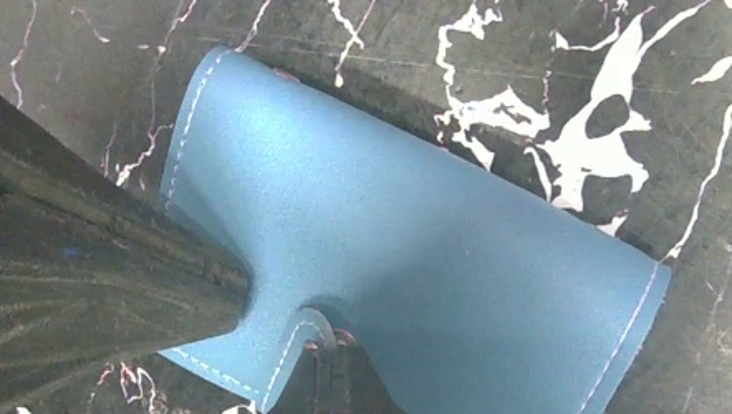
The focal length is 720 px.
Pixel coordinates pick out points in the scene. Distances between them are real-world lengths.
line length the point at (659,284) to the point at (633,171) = 1.0 in
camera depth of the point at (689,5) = 5.4 in
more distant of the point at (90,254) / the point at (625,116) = The point at (625,116)
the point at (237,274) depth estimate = 6.0 in
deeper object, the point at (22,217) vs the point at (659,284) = The point at (659,284)
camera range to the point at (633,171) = 5.8 in
